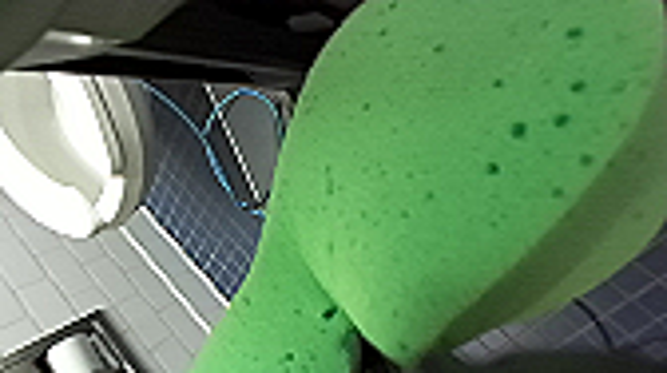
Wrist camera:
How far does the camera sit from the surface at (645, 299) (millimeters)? 554 mm.
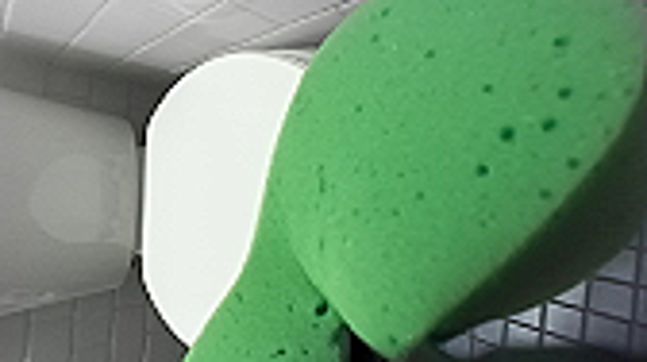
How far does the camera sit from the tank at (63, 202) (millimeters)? 542 mm.
